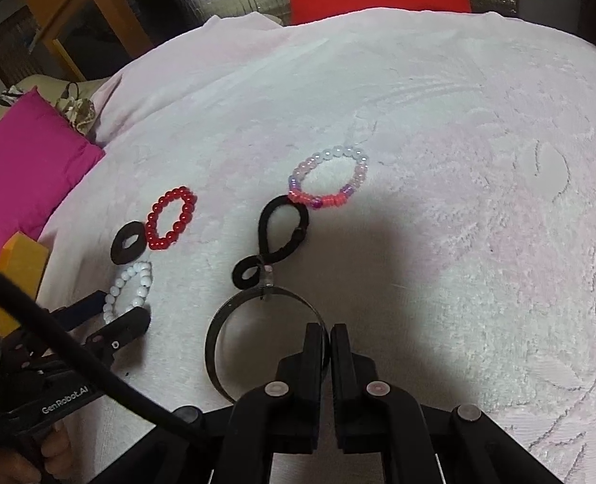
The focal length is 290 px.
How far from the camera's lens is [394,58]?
26.3 centimetres

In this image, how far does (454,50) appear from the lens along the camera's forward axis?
0.809 ft

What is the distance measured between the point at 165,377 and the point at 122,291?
100 mm

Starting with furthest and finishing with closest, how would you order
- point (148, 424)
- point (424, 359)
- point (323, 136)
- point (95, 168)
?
1. point (95, 168)
2. point (323, 136)
3. point (148, 424)
4. point (424, 359)

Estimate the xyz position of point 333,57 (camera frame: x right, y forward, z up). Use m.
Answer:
(0.038, 0.305, 0.225)

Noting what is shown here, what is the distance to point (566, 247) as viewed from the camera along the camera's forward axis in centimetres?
11.1

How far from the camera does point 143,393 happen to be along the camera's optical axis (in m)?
0.155

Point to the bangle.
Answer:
[222, 329]

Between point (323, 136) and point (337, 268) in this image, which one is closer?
point (337, 268)

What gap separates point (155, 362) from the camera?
0.164m

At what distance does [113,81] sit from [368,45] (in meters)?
0.564

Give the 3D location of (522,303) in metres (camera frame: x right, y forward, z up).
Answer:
(0.106, 0.108, -0.028)

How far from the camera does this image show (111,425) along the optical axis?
0.150 metres

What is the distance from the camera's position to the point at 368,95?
8.99 inches

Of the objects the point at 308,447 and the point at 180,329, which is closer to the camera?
the point at 308,447

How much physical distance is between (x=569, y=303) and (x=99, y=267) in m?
0.371

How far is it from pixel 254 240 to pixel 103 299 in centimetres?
15.7

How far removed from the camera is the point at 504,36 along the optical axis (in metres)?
0.250
